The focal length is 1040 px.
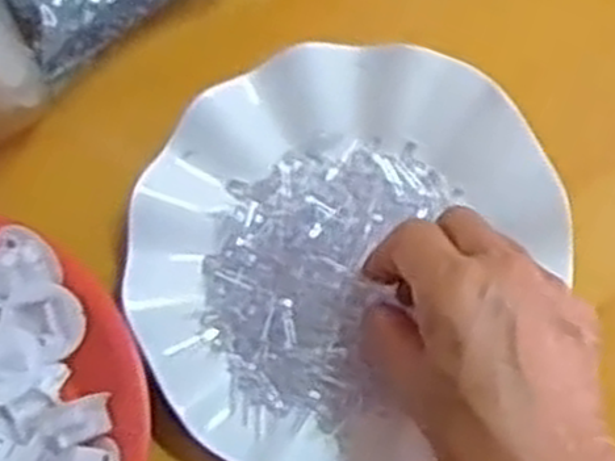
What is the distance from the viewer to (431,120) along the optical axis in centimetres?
45.8

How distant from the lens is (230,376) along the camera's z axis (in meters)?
0.448

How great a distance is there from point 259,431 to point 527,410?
0.135 meters

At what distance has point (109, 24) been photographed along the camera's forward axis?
495 millimetres

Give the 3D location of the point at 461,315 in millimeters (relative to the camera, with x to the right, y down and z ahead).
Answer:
(52, 29, 348)

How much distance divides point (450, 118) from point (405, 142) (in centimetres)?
2.3

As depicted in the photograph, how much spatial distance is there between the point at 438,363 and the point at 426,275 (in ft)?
0.106

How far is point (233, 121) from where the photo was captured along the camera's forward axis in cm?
46.7

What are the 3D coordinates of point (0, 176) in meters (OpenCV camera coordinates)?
(-0.142, -0.025, 0.528)

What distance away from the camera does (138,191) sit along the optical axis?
460mm

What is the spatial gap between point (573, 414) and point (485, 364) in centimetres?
3.5

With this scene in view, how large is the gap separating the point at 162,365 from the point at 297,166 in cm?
10.4

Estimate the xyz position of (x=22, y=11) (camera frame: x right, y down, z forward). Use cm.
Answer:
(-12.4, -9.8, 49.9)

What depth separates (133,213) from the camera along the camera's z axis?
0.458m

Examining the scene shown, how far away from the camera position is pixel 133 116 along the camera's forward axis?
0.534 metres

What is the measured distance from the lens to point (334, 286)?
436 mm

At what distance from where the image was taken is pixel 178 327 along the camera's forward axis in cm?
45.2

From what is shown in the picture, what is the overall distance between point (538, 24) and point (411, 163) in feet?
0.308
